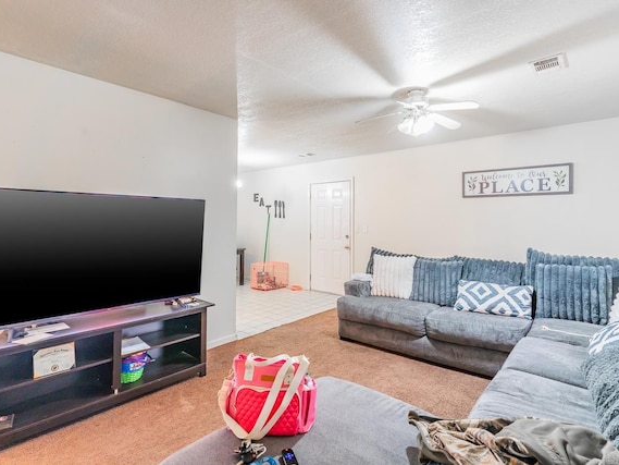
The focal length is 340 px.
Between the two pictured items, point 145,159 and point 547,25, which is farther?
point 145,159

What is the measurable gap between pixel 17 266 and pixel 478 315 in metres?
3.41

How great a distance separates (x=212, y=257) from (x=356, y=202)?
2.84m

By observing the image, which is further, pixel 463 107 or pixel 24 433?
pixel 463 107

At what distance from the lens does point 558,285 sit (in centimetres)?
292

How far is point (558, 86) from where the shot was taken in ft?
8.61

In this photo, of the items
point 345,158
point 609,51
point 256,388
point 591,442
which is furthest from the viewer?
point 345,158

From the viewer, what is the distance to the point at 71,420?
6.93 ft

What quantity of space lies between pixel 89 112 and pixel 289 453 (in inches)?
104

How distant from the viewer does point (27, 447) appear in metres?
1.90

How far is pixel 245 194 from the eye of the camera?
7235 mm

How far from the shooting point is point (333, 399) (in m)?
1.61

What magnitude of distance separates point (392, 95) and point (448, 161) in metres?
2.01

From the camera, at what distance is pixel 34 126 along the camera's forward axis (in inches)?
89.2

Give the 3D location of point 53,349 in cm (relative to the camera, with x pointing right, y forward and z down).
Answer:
(-157, 206, 71)

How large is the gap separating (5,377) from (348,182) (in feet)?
15.3

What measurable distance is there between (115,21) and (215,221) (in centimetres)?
189

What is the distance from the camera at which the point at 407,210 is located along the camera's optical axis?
16.0 feet

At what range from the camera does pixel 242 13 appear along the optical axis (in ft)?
5.62

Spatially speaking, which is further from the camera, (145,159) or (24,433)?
(145,159)

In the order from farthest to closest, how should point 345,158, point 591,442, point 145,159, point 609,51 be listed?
point 345,158
point 145,159
point 609,51
point 591,442

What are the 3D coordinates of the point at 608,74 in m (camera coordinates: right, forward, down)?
(2.13, 2.41, -1.12)

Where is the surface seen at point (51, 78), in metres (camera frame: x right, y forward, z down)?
(-1.79, 2.32, -1.06)
